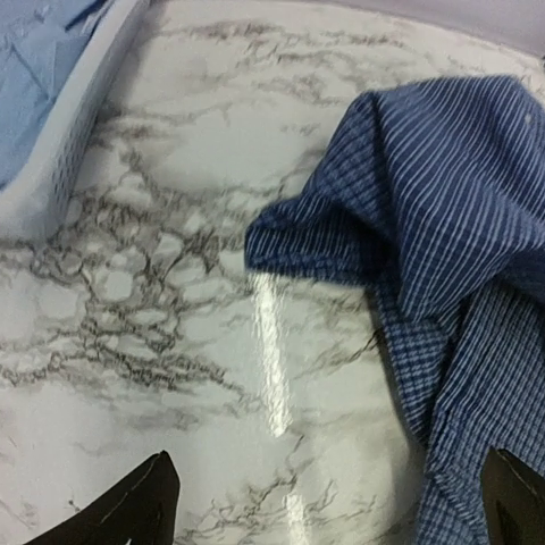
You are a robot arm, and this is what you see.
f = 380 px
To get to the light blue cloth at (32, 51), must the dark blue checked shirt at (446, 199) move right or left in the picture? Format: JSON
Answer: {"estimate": "left"}
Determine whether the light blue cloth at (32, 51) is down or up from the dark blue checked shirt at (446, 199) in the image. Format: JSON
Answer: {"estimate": "up"}
